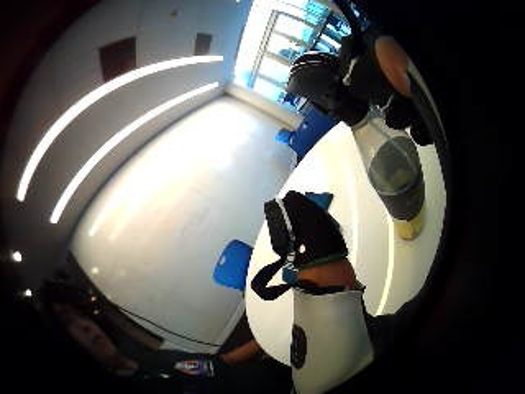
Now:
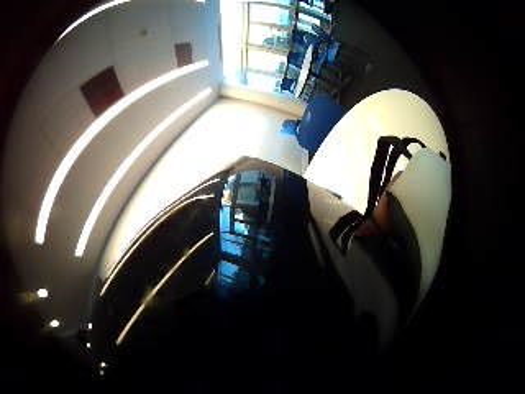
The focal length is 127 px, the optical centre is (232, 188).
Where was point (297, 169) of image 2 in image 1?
[281, 175]
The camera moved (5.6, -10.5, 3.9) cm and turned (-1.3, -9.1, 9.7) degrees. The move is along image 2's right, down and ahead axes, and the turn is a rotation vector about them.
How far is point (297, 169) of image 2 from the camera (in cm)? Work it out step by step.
Match in image 1: (281, 175)
Lens distortion: small
With the camera's turn undone = (281, 175) rotated by (1.3, 9.1, -9.7) degrees = (303, 160)
Parallax in y = 160 - 169 = -9 px, too small to triangulate
Depth ≈ 148.4 cm
